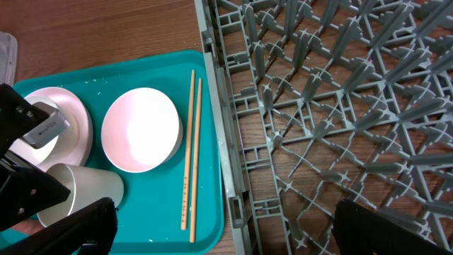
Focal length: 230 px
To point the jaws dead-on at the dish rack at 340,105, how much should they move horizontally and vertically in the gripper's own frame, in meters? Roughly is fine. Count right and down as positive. 0.15, 0.03
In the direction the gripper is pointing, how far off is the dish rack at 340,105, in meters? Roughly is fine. 0.22
